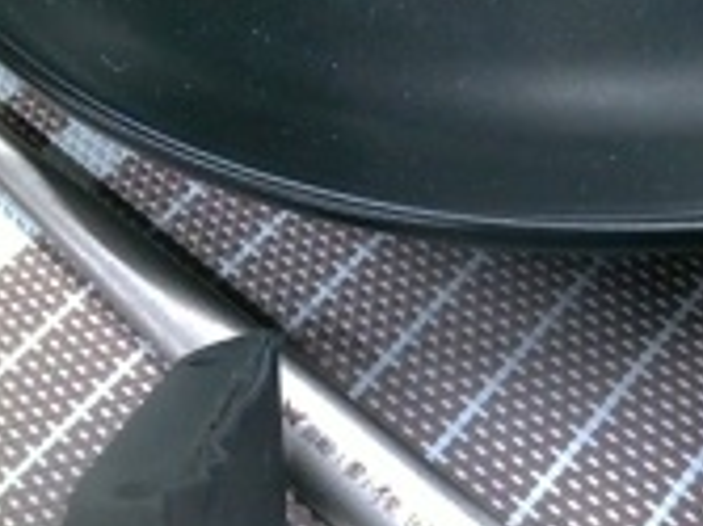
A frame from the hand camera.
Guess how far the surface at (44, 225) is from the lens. 13.4 cm
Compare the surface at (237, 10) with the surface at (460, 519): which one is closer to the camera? the surface at (460, 519)
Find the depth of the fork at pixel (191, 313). 11.9 cm
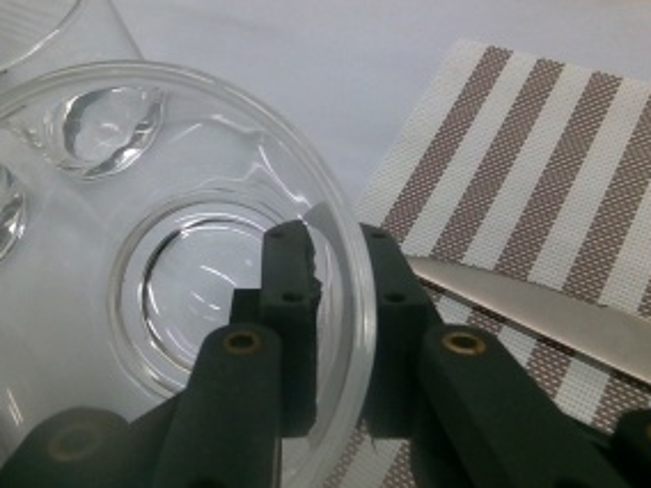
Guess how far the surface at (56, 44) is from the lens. 17.0 cm
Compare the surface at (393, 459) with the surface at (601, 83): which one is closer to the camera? the surface at (393, 459)
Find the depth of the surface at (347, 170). 21.8 cm
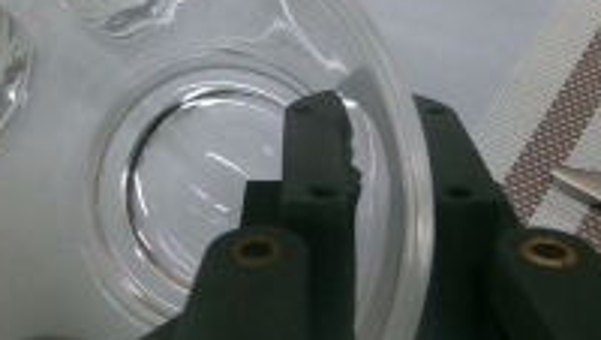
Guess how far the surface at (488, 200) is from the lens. 7.9 cm
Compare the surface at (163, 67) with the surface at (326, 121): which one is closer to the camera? the surface at (326, 121)
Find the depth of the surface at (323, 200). 7.9 cm
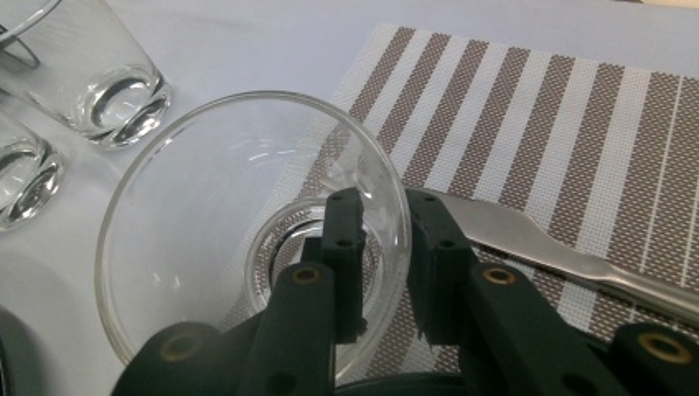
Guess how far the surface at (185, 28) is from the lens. 27.5 cm
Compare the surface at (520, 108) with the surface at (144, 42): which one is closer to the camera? the surface at (520, 108)
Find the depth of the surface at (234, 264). 17.5 cm
